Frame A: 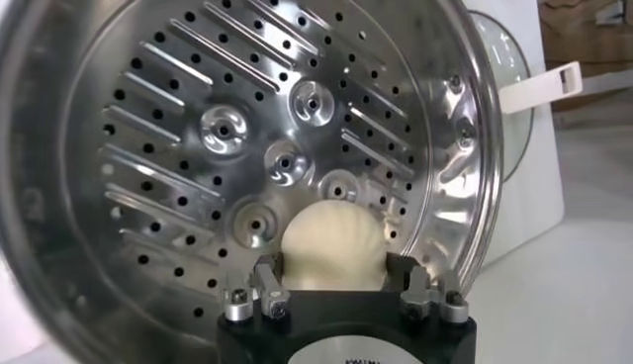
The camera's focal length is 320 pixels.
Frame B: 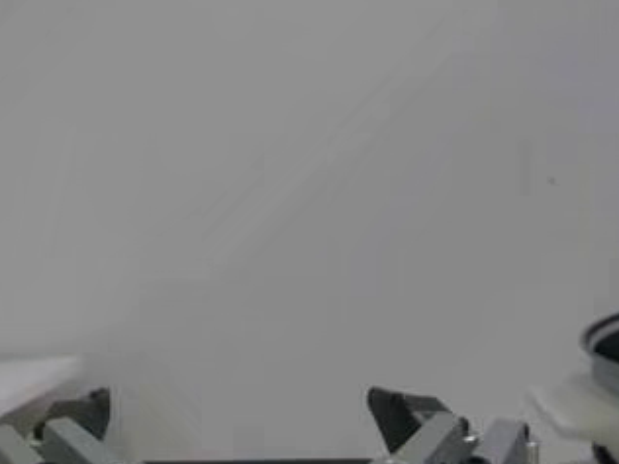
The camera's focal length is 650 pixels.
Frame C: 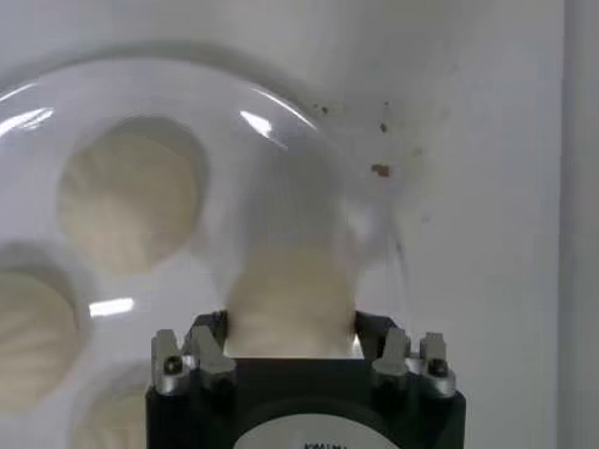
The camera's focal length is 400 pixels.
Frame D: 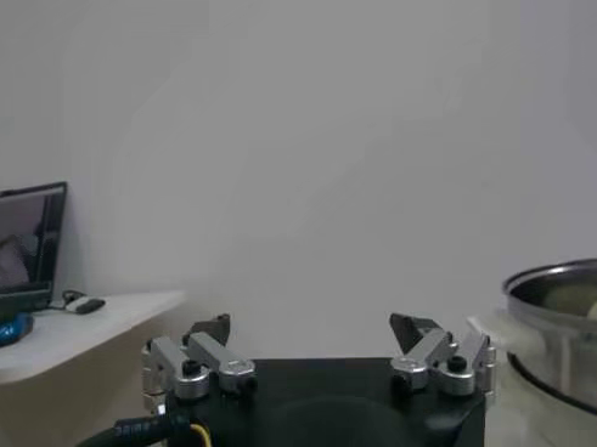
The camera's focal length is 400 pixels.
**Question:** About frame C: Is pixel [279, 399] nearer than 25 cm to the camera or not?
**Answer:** Yes.

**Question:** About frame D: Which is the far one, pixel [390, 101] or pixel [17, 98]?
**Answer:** Pixel [17, 98].

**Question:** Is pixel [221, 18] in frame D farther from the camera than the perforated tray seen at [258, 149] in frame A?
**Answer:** Yes.

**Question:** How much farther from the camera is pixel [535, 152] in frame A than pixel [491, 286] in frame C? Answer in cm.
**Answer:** 25.4 cm.

